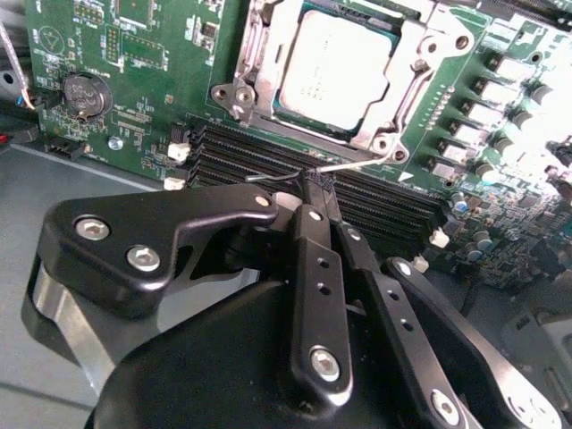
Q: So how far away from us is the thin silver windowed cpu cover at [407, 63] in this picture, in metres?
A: 0.149 m
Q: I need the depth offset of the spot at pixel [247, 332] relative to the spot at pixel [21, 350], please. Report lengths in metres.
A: -0.048 m
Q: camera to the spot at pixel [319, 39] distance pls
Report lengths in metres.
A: 0.146 m
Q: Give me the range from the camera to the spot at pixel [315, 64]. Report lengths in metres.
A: 0.152 m
